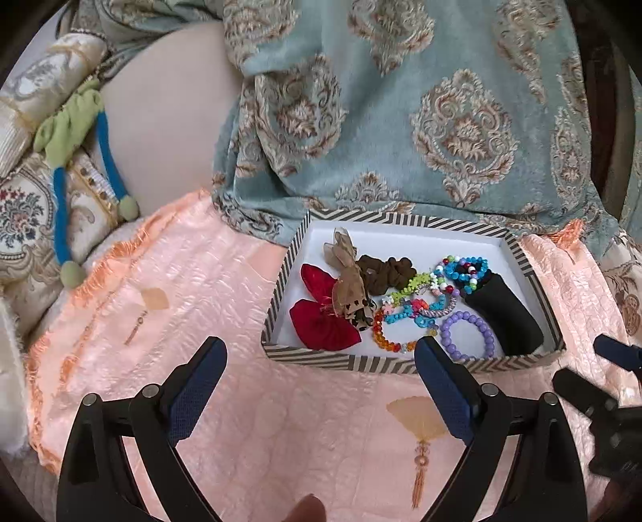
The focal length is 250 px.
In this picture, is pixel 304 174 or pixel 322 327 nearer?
pixel 322 327

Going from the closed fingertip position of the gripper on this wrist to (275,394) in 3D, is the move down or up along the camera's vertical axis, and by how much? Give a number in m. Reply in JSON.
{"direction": "down", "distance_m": 0.077}

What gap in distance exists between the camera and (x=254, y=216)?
1.323 ft

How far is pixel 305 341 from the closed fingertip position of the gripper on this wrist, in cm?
9.3

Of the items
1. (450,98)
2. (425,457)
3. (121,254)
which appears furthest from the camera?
(121,254)

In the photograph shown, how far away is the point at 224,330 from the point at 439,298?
246 millimetres

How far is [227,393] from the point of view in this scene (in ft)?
0.641

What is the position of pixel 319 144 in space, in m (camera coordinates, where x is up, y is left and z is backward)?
(0.217, 0.003, -0.391)

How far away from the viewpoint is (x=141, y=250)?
0.373 metres

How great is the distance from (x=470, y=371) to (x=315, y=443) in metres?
0.157

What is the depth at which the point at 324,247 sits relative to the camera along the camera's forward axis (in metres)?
0.317

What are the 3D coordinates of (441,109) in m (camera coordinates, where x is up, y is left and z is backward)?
(0.279, -0.209, -0.326)

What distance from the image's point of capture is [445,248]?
336 mm

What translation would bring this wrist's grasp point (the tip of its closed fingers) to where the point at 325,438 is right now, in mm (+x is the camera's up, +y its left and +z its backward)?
(-103, -4, -37)

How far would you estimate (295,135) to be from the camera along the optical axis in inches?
15.51

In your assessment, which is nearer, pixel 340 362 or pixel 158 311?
pixel 340 362

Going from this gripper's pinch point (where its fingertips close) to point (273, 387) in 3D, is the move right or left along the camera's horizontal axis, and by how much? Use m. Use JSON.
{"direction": "left", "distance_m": 0.043}

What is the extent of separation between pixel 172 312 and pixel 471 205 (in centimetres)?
50.3

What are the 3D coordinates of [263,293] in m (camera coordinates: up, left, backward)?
(-0.029, 0.072, -0.298)

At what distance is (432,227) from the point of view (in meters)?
0.345

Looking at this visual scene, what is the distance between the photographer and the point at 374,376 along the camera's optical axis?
210 millimetres

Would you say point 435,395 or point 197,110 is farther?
point 197,110

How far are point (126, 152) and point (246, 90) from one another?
432 millimetres

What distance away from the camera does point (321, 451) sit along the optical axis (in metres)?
0.159

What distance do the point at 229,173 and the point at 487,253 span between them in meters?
0.466

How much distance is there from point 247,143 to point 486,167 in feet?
1.399

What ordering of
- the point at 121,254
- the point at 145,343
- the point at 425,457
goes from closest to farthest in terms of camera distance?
the point at 425,457, the point at 145,343, the point at 121,254
